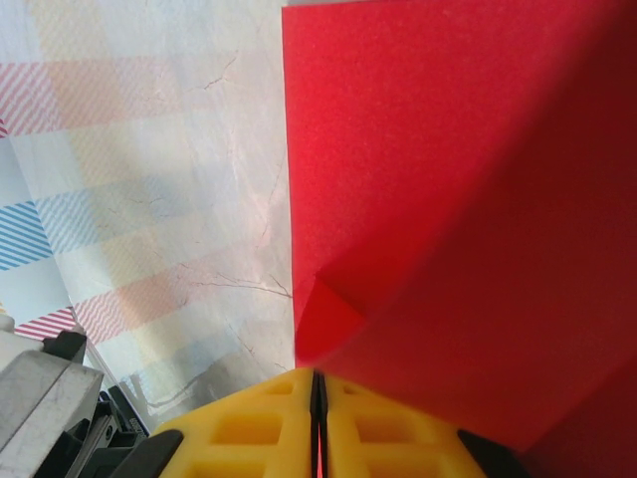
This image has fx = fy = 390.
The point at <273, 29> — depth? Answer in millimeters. 71 millimeters
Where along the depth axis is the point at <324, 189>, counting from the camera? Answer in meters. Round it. 0.07 meters
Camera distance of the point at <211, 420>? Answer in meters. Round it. 0.07 meters
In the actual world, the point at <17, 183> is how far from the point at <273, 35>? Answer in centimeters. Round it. 60 centimeters
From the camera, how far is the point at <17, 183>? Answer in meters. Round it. 0.52 meters
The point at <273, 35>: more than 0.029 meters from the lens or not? Yep
